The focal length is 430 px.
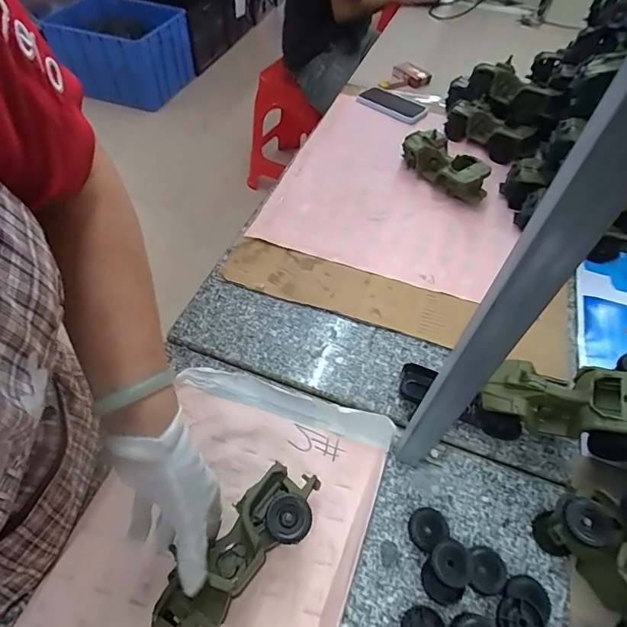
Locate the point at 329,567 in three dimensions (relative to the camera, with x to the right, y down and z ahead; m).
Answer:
(0.017, 0.268, 0.449)

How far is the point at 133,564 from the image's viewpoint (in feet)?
1.439

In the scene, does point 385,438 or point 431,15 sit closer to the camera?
point 385,438

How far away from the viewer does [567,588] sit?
0.455m

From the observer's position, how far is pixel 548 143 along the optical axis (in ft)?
2.597

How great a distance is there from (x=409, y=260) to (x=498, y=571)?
1.485ft

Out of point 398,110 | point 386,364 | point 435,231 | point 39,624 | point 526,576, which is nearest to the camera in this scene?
point 39,624

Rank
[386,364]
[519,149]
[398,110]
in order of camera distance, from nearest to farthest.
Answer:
[386,364] → [519,149] → [398,110]

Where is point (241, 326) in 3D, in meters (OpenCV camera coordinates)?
(-0.106, 0.020, 0.627)

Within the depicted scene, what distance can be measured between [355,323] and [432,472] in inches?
9.14

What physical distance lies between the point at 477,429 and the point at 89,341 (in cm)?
46.2

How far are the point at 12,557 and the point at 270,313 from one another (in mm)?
400

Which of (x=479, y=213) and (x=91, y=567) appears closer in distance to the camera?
(x=91, y=567)

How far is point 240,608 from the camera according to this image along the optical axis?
0.420 metres

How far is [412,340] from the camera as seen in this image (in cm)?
62.9

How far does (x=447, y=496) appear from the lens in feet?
1.650

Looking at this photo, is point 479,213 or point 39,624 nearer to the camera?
point 39,624

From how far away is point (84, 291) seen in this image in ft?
1.023

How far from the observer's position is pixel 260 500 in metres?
0.423

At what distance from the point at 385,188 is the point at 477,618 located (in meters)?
0.691

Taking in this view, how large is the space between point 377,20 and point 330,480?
191.0cm

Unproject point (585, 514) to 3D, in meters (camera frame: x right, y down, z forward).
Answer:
(0.275, 0.203, 0.430)

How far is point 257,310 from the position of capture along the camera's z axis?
0.648 metres
